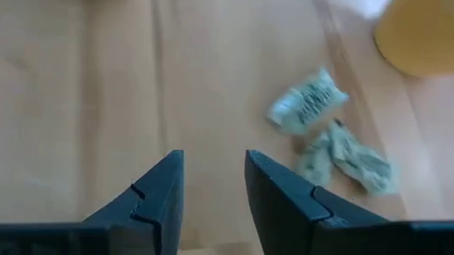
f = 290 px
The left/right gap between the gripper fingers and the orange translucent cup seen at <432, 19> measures 125 millimetres to the right.
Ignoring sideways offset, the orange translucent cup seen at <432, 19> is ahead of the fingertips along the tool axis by 77 millimetres.
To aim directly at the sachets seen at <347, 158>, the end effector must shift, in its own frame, down.
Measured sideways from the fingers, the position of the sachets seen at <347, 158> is 80 millimetres to the right.
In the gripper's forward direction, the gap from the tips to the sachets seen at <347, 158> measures 55 millimetres.
